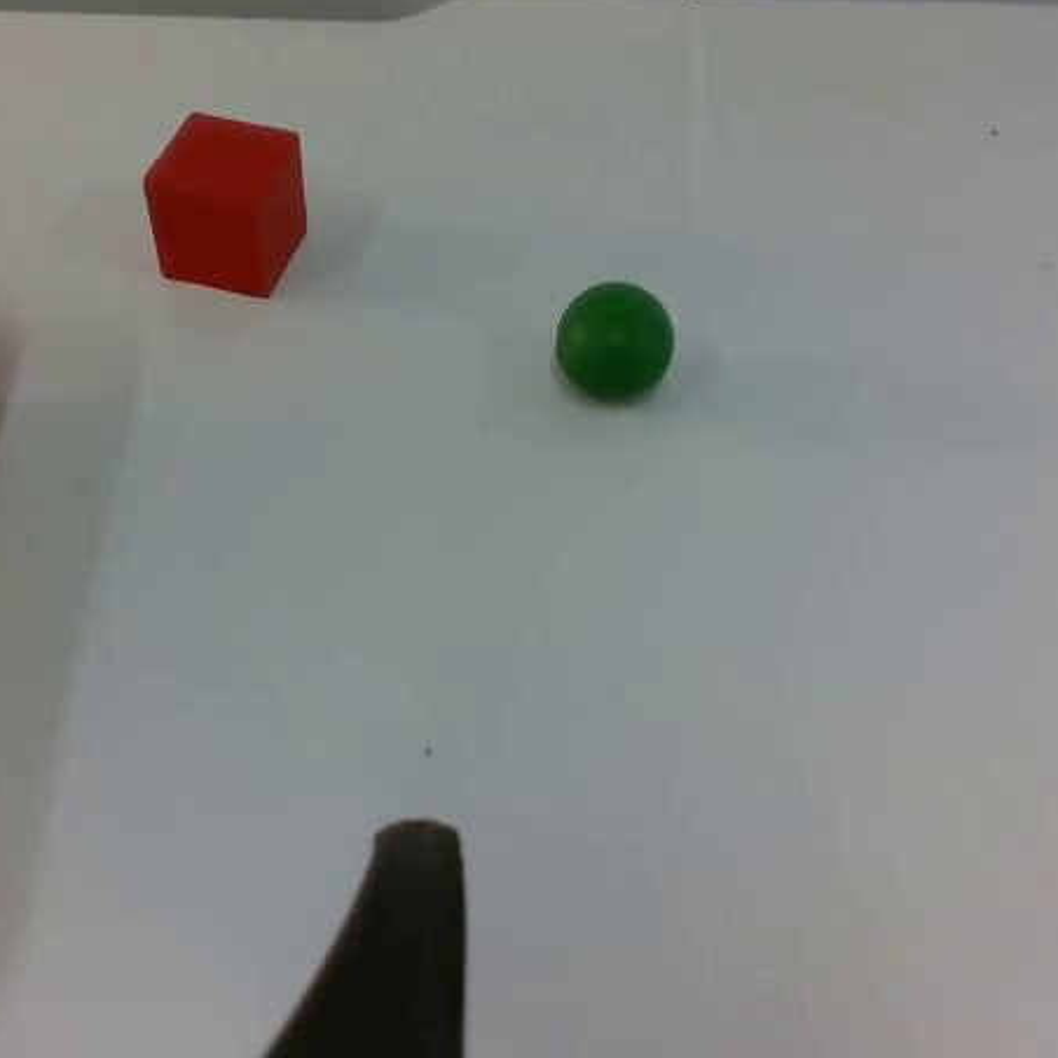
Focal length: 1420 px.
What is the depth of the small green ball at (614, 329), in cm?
51.6
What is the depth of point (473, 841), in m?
0.42
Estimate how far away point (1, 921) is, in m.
0.41
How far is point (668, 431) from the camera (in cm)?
52.7
